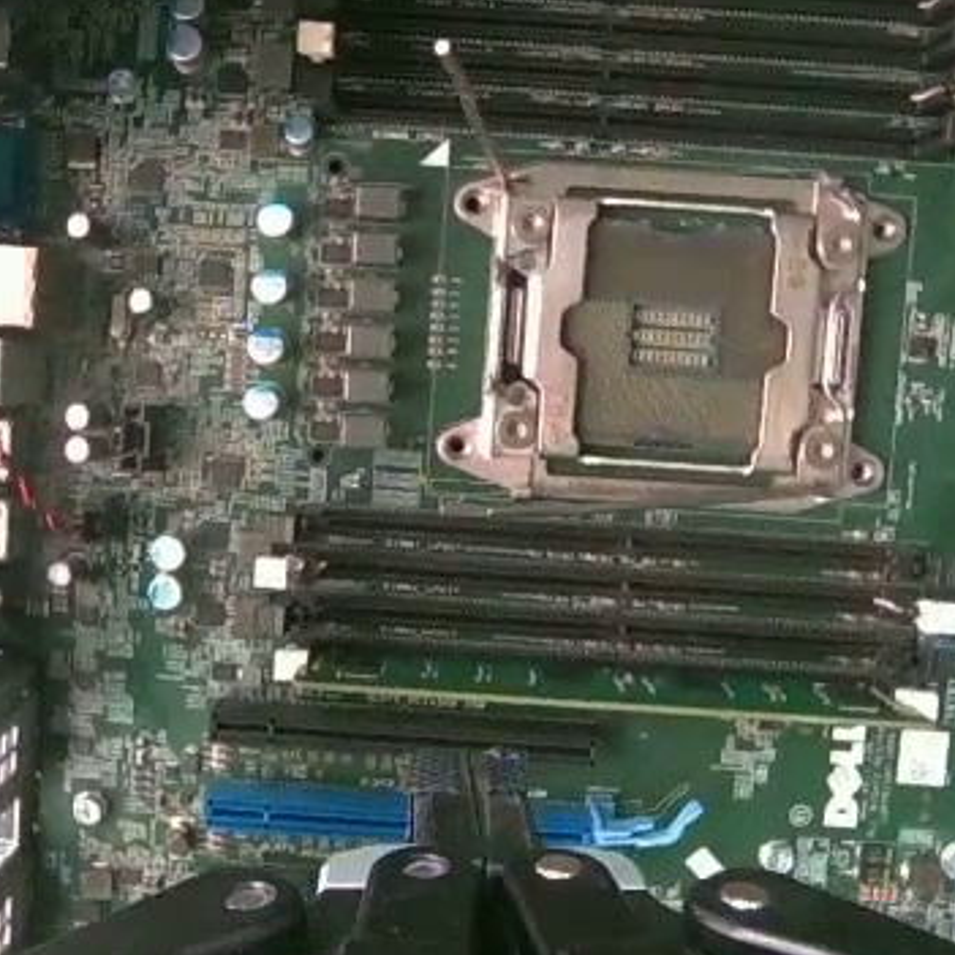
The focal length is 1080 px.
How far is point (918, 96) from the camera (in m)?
0.237
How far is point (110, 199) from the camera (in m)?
0.249
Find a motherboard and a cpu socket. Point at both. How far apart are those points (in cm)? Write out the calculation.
Motherboard: at (757, 442), depth ≈ 24.5 cm
Cpu socket: at (673, 311), depth ≈ 24.5 cm
Difference across the image ≈ 3.6 cm
Depth difference = 24.5 - 24.5 = 0.0 cm
Total distance = √(difference across the image² + depth difference²) = √(3.6² + 0.0²) = 3.6 cm
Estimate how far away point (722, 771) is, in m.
0.254
